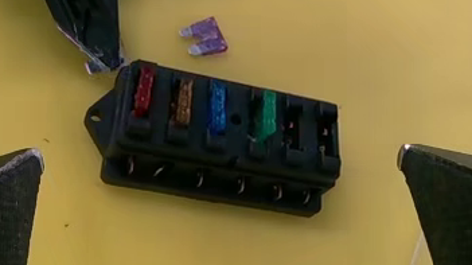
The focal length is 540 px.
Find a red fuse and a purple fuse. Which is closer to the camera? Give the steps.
Red fuse: pixel (145, 74), depth ≈ 19.7 cm
Purple fuse: pixel (209, 38), depth ≈ 24.7 cm
Depths: 19.7 < 24.7
Closer: red fuse
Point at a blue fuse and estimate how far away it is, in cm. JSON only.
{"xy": [218, 89], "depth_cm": 20.7}
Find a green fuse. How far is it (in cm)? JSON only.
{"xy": [269, 101], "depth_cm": 21.1}
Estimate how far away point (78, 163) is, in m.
0.22
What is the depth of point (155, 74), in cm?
20.1
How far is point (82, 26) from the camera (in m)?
0.21
